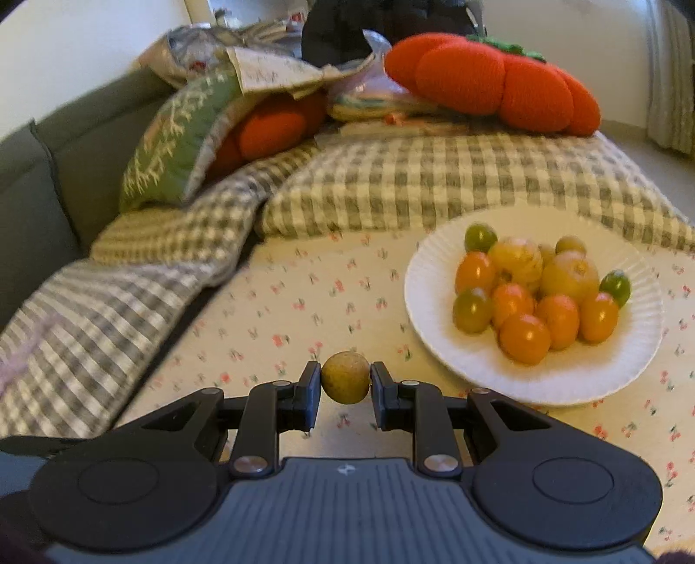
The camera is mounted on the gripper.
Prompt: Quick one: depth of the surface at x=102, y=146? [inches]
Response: 24 in.

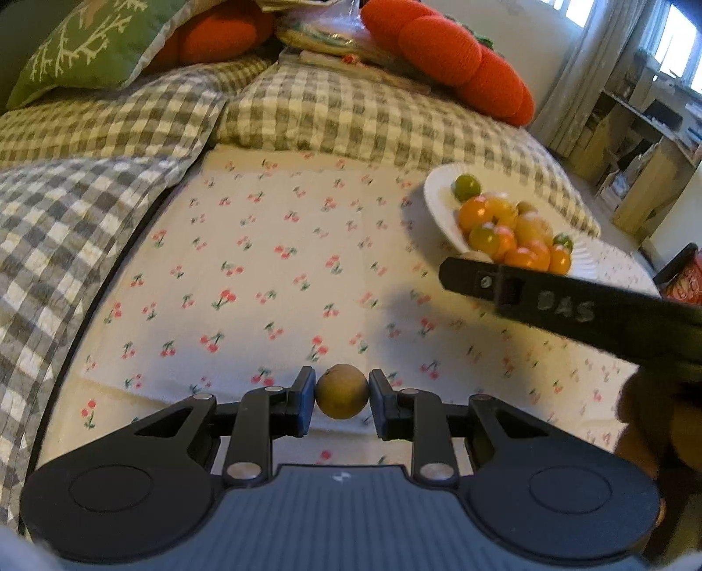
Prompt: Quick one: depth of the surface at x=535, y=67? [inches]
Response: 61 in.

